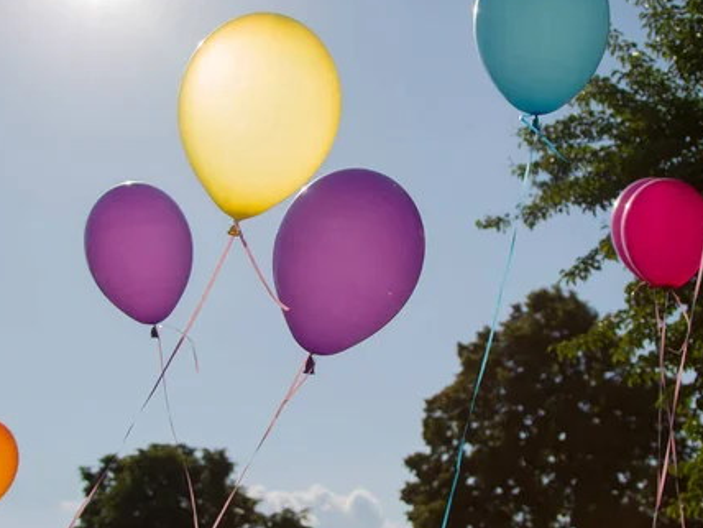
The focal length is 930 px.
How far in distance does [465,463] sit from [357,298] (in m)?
19.7

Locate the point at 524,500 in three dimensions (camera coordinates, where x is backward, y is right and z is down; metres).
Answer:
(-22.35, 4.13, 5.63)

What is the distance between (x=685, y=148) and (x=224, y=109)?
6.21m

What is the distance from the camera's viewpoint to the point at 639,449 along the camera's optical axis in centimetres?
2265

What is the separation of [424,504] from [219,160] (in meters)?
20.1

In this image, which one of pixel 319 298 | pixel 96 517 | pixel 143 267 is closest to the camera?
pixel 319 298

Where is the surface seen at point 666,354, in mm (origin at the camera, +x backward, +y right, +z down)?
(-9057, 3050, 875)

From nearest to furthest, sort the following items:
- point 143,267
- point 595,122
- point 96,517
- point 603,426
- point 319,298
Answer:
point 319,298 → point 143,267 → point 595,122 → point 603,426 → point 96,517

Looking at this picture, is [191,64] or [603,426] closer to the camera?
[191,64]

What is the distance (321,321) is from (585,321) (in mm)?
20887

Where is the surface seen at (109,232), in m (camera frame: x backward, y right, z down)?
(-5.24, -1.36, -0.18)

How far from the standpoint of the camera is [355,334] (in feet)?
14.4

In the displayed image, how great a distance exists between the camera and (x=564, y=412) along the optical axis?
73.8 ft

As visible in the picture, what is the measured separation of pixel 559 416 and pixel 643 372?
44.4ft

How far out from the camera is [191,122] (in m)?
4.37

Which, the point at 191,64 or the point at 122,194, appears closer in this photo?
the point at 191,64

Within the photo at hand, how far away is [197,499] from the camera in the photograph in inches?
1152

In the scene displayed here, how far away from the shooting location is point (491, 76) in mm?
4786

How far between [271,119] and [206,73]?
0.38 metres

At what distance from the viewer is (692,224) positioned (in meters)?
5.16

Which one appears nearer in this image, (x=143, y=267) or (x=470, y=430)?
(x=143, y=267)

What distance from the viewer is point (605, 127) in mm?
9714

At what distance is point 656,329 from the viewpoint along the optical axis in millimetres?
9154
